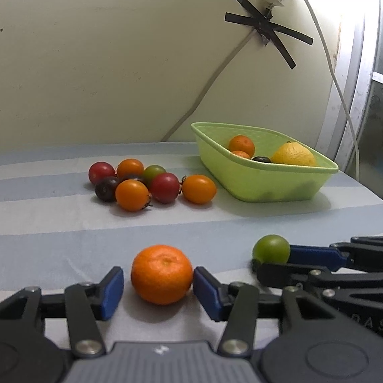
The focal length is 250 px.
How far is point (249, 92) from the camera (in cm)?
44.3
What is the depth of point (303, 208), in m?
0.276
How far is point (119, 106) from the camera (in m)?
0.401
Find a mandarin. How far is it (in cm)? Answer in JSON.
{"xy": [161, 274], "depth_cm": 13.2}
